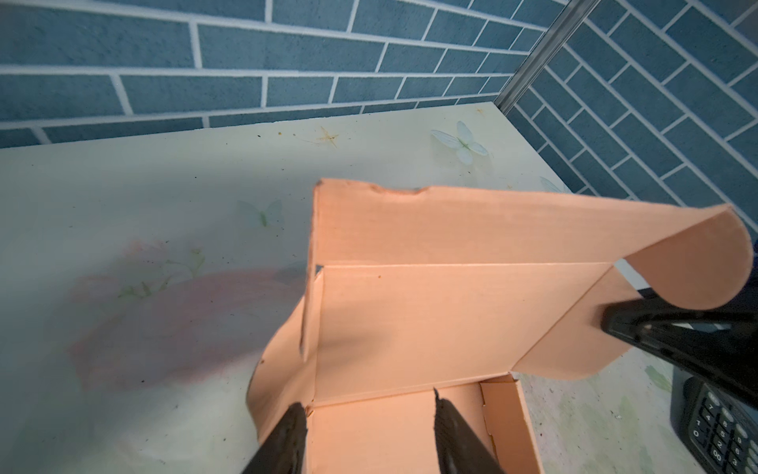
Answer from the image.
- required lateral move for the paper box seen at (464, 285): right
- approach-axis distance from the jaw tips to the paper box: 4 cm
